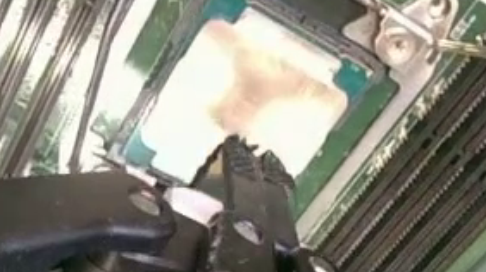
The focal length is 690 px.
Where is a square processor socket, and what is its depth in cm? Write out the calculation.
Pixel: (252, 78)
Edges: (173, 70), (316, 153)
Size in the image = sqrt((316 - 173)^2 + (153 - 70)^2) = 165 px
Physical size: about 4.3 cm
Distance = focal length * physical size / size in the image = 690 * 4.3 / 165 = 18.0 cm
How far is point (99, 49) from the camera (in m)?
0.173
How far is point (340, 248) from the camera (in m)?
0.205
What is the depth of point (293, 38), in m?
0.166
